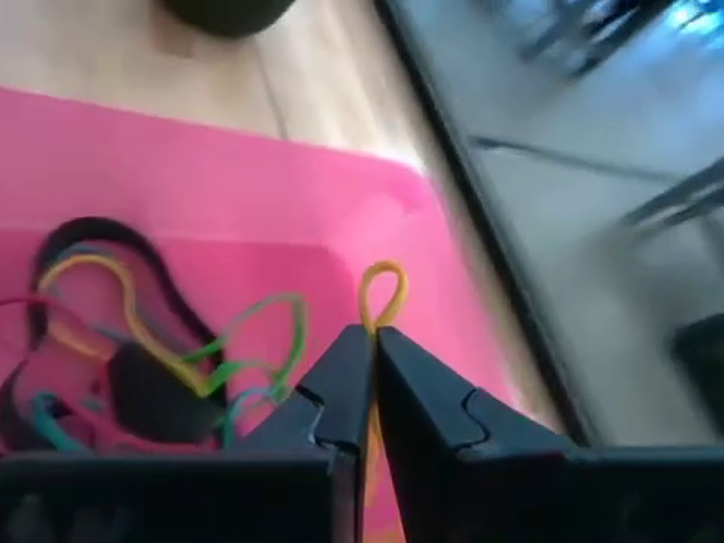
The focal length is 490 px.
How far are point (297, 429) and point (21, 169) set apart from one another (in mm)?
159

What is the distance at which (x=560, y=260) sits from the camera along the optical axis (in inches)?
85.21

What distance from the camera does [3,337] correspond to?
6.64 inches

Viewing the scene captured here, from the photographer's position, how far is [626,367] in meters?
2.04

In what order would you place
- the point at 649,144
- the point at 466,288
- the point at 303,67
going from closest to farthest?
the point at 466,288, the point at 303,67, the point at 649,144

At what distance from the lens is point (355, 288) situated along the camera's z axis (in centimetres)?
27.3

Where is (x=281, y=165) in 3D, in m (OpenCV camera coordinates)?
(-0.034, -0.045, 0.208)

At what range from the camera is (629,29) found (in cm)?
306.9

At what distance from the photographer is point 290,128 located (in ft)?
1.01

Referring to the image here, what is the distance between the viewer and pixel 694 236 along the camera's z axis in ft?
9.41

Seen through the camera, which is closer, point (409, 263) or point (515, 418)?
point (515, 418)

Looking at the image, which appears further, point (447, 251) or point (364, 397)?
point (447, 251)

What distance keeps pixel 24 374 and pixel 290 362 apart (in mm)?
106

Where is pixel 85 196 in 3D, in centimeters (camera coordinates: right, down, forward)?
(-10.7, -2.9, 18.4)

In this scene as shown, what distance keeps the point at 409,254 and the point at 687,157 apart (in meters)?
3.65

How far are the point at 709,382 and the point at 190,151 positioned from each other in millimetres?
2570

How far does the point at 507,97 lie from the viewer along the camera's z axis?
2.67 meters
